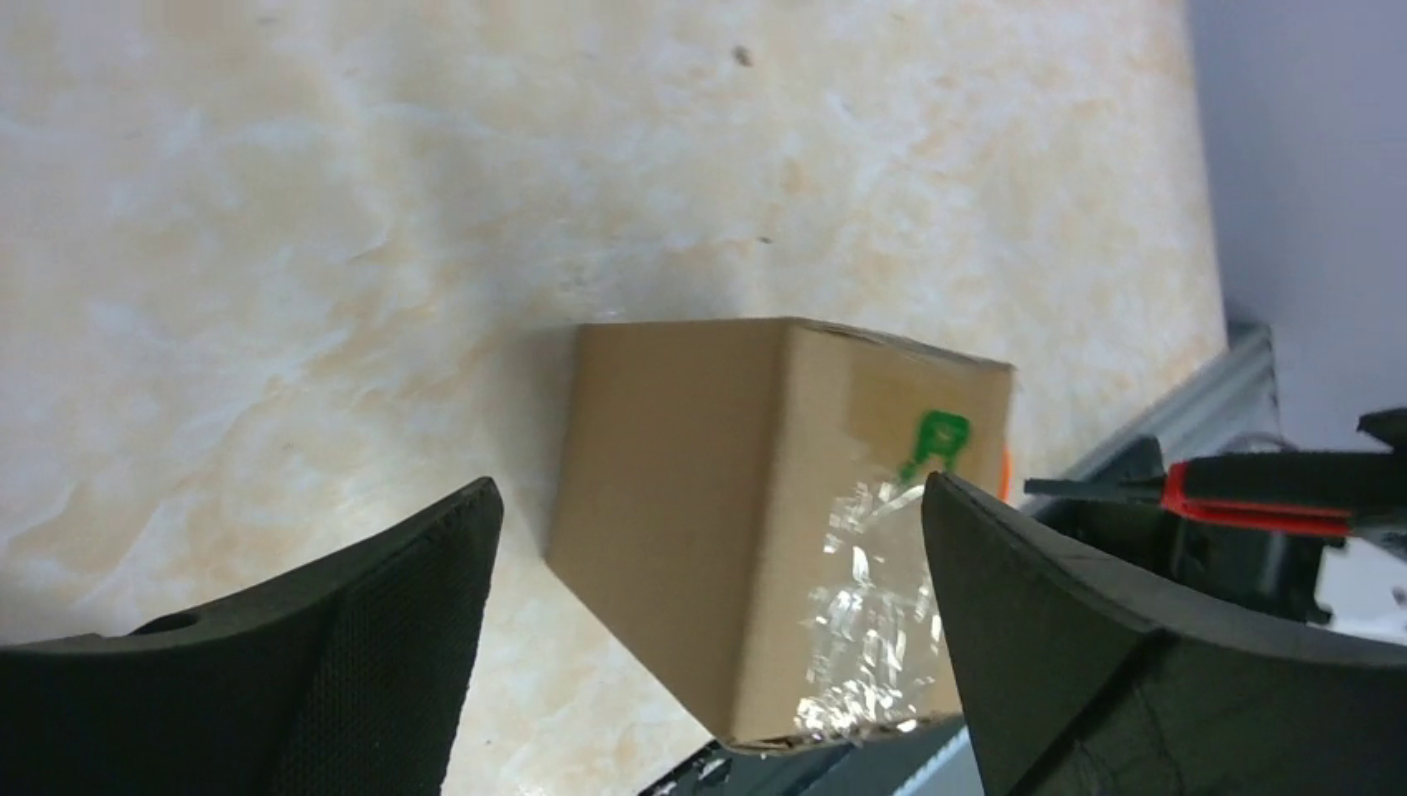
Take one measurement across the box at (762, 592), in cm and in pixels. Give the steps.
Actual size: about 11.5 cm
Opposite edges: (741, 748), (801, 321)
Size in the image = sqrt((801 - 741)^2 + (748 - 321)^2) = 431 px
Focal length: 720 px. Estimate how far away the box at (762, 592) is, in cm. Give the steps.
Depth = focal length * actual size / size in the image = 720 * 11.5 / 431 = 19.2 cm
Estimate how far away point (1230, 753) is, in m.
0.062
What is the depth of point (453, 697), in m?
0.121
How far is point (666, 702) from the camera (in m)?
0.387
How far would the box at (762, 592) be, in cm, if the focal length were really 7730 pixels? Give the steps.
Depth = focal length * actual size / size in the image = 7730 * 11.5 / 431 = 206.3 cm
